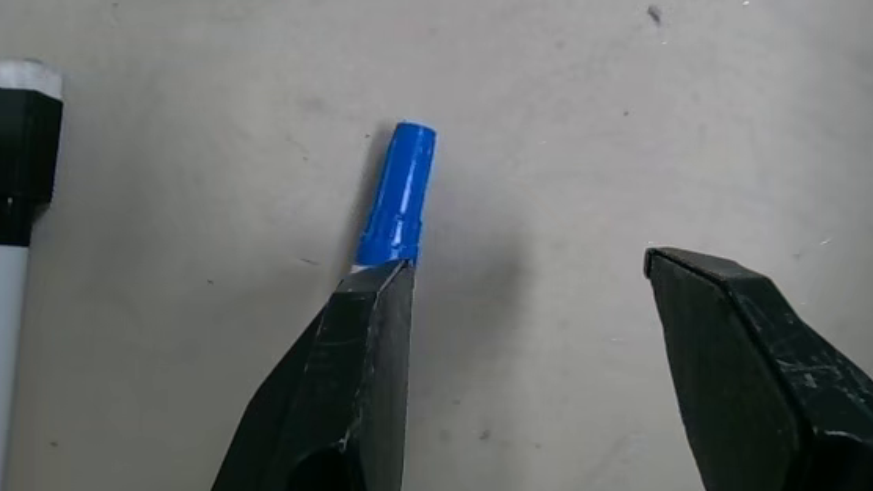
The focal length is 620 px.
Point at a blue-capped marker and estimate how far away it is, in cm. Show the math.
Position in the image: (398, 195)
Opposite edges: (374, 191), (425, 202)
Size in the image = sqrt((425 - 374)**2 + (202 - 191)**2) = 52 px
Physical size ~ 1.1 cm
Distance = focal length * physical size / size in the image = 620 * 1.1 / 52 = 13.1 cm
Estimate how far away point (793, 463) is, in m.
0.063
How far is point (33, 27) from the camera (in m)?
0.133
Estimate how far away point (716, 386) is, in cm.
8.0
